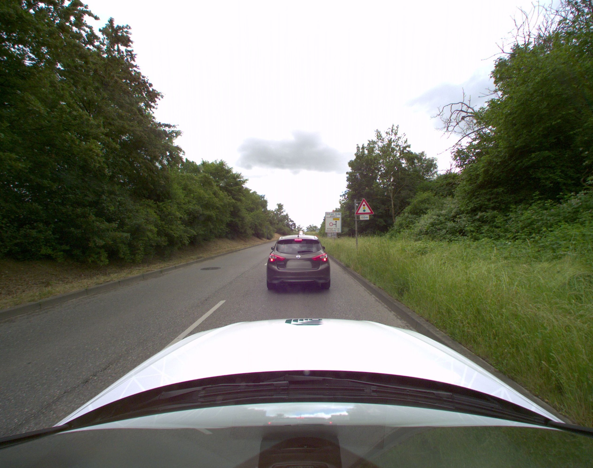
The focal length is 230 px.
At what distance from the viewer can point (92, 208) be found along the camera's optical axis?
8.48m

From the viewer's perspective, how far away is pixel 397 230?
70.1ft

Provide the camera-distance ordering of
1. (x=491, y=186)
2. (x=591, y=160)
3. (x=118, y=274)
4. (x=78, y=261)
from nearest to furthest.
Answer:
(x=118, y=274), (x=78, y=261), (x=591, y=160), (x=491, y=186)

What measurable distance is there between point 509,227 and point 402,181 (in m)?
21.4

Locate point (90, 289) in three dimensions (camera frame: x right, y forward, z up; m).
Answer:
(-5.37, 6.03, -1.43)

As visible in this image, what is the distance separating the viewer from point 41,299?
4.89 meters

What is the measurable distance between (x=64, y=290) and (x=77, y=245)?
12.1ft

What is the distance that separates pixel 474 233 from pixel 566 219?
349 cm

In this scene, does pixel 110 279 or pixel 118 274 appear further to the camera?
pixel 118 274

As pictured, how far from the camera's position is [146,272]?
8153mm

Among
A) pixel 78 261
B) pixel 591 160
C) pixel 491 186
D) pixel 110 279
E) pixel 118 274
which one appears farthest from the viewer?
pixel 491 186

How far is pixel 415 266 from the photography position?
17.1 ft

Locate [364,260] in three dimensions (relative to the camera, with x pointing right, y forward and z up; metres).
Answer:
(2.42, 7.99, -0.91)

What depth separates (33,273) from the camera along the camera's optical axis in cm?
657

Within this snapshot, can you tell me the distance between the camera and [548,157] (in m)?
10.0

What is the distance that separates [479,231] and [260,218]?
90.4 feet

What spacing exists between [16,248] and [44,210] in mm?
1411

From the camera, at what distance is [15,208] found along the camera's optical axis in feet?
20.8

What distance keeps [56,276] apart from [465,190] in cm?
1932

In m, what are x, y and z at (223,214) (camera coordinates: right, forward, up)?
(-5.60, 17.41, 1.47)

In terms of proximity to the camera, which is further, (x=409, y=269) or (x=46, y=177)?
(x=46, y=177)

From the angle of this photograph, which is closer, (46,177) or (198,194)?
(46,177)

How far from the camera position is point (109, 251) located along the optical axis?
366 inches
